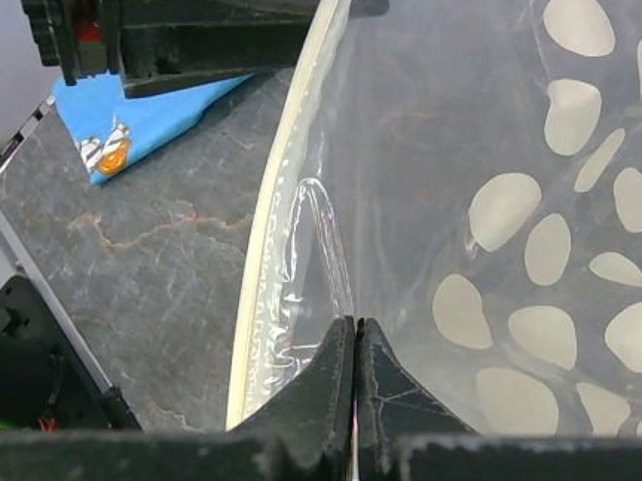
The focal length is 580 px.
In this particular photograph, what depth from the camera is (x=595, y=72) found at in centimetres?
33.4

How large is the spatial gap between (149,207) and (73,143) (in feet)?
0.408

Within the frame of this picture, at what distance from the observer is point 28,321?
1.490ft

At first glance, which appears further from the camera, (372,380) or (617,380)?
(617,380)

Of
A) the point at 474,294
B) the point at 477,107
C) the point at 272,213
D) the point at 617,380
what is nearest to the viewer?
the point at 272,213

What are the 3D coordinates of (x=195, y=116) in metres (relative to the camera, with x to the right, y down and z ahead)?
(-0.092, -0.091, 0.439)

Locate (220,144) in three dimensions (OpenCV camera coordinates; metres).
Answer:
(-0.074, -0.071, 0.440)

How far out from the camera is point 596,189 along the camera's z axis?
1.009 feet

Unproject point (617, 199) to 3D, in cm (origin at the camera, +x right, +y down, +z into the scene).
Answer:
(15.9, -2.2, 30.0)

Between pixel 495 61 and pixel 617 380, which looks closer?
pixel 617 380

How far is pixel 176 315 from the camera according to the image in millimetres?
404

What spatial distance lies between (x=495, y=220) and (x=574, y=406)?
11.0cm

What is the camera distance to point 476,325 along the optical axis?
0.311 metres

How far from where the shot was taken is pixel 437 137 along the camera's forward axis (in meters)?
0.363

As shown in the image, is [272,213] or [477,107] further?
[477,107]

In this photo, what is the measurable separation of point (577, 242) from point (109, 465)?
0.309 m

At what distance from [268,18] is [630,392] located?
0.773ft

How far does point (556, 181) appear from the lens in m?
0.320

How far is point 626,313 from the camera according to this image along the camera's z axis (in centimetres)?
27.9

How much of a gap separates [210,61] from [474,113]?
20.8 cm

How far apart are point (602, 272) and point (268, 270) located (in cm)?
21.4

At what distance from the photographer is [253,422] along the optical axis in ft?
0.270

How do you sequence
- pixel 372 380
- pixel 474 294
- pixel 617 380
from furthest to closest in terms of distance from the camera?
pixel 474 294
pixel 617 380
pixel 372 380
